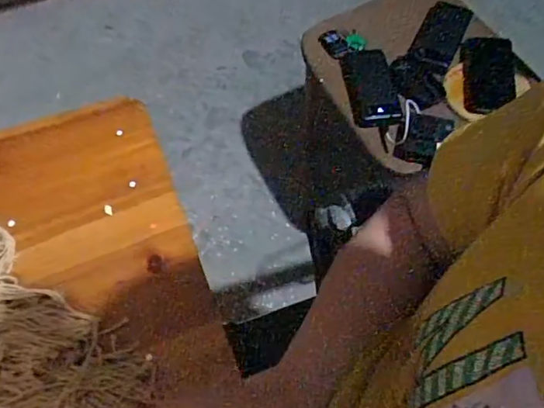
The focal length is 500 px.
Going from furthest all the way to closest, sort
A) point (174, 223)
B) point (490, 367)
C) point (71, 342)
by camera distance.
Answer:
point (174, 223) → point (71, 342) → point (490, 367)

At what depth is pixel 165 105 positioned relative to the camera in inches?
52.65

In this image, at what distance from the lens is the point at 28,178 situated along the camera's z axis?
459 millimetres

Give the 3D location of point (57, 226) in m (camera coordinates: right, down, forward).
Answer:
(-0.187, 0.019, 0.437)

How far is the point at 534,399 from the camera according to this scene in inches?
9.32

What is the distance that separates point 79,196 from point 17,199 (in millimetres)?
54

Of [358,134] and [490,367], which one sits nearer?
[490,367]

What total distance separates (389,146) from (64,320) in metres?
0.59

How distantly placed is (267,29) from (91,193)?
3.736ft

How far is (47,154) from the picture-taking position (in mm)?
472

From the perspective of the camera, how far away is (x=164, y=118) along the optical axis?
1.31 m

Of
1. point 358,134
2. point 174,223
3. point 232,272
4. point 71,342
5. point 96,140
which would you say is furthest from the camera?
point 232,272

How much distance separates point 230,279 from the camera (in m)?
1.13

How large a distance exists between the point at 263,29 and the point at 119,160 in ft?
3.63

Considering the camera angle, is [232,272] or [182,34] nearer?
[232,272]

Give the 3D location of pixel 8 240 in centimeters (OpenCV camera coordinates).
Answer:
(-22.1, 3.0, 42.2)

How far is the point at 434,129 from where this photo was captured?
32.28 inches

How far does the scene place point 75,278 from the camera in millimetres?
409

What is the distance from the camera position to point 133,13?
1422mm

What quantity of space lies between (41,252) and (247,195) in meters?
0.83

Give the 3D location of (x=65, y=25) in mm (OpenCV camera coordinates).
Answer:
(-580, -501, 1410)

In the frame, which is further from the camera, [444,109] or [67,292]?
[444,109]

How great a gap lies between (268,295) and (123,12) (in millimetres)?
904
